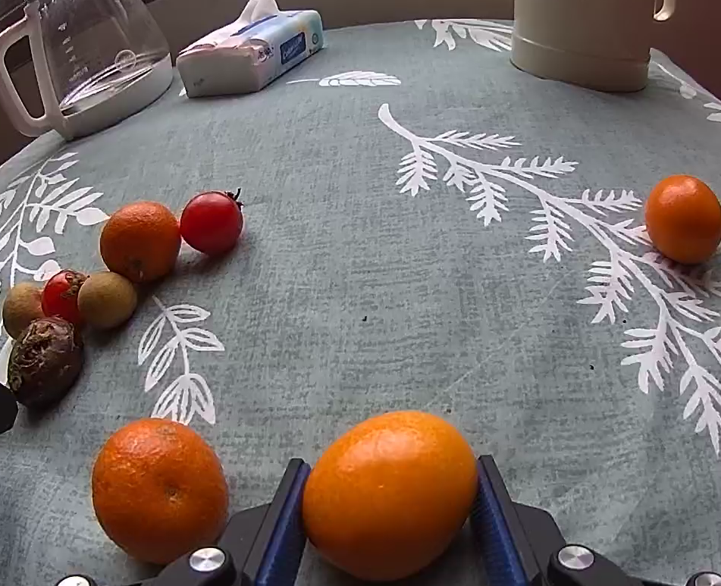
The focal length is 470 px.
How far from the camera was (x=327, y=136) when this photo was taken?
278mm

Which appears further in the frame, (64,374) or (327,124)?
(327,124)

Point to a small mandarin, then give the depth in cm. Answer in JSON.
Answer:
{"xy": [684, 219], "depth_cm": 15.5}

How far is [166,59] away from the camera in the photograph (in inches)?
17.90

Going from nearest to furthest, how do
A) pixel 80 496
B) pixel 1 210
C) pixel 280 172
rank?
pixel 80 496 < pixel 280 172 < pixel 1 210

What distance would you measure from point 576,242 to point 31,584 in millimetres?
246

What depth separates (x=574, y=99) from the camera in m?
0.291

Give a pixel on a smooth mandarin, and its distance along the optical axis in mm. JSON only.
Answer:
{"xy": [390, 496], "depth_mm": 90}

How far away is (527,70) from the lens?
13.54 inches

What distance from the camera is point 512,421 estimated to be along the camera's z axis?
130 millimetres

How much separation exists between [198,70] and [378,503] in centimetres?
41.9

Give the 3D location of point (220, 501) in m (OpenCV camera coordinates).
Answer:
(-0.038, 0.054, 0.110)

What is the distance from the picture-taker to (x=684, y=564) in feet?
0.287

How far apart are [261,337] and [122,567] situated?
0.095 metres

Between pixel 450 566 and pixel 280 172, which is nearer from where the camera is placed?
pixel 450 566

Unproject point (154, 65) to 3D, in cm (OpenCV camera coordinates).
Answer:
(-22.8, -25.6, 43.7)

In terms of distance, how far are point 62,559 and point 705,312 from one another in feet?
0.819

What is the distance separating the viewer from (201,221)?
0.204m

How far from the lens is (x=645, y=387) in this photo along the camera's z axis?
0.129m
